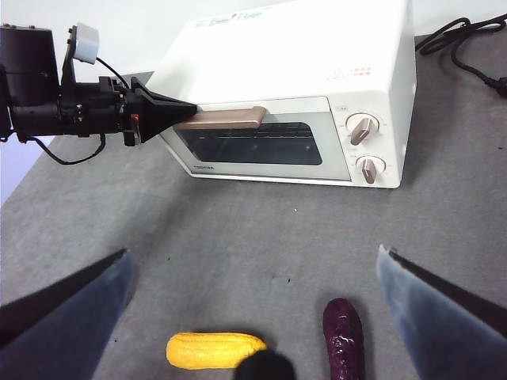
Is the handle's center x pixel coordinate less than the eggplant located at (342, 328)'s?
Yes
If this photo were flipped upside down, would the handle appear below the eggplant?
Yes
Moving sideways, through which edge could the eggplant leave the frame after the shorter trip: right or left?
Right
